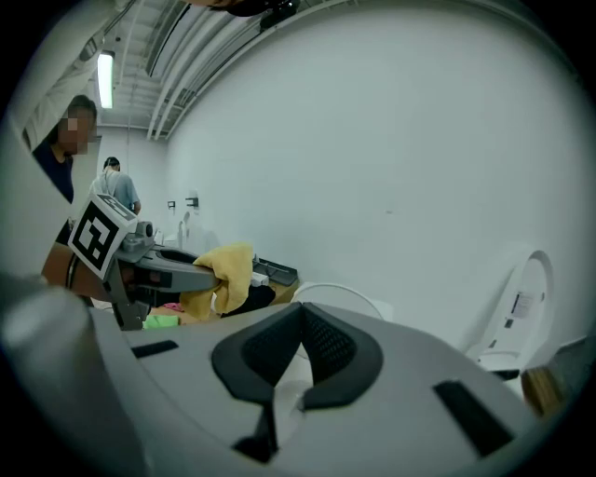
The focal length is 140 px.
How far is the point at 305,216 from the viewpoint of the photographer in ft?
2.157

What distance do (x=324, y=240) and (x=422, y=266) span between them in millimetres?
419

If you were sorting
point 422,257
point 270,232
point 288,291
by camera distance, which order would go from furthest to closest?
point 270,232, point 288,291, point 422,257

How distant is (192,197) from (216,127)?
778 mm

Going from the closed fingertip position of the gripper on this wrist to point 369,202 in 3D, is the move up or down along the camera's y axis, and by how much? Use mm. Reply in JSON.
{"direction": "up", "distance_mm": 184}

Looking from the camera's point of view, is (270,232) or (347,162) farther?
(270,232)

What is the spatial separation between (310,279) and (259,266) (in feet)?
0.991

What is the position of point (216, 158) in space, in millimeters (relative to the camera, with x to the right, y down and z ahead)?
(-716, -648, 985)

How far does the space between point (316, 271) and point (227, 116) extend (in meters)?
1.338

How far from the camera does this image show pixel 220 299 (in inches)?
6.70

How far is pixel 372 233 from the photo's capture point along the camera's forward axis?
0.520 meters

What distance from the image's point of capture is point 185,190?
1.421m

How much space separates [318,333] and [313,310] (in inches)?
0.64

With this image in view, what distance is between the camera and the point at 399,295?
49.4cm

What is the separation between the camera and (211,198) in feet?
3.573

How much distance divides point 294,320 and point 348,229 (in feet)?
1.711

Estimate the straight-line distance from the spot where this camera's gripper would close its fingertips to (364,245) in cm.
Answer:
50.9

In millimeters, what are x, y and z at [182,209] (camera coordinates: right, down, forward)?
(-1640, -369, 1562)

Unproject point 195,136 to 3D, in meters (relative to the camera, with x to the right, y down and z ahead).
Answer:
(-1.246, -1.163, 1.196)

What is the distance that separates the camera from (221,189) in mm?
994

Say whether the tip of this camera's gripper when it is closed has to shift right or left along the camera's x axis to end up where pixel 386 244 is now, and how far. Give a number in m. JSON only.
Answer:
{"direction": "right", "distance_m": 0.338}

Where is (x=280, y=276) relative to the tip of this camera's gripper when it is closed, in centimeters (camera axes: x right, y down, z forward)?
(-10.4, 15.8, 61.0)

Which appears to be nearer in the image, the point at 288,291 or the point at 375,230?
the point at 375,230

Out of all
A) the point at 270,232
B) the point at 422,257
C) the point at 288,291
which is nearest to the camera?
the point at 422,257

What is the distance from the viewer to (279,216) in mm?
735

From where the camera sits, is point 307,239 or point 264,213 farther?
point 264,213

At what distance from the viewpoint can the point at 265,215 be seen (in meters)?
0.784
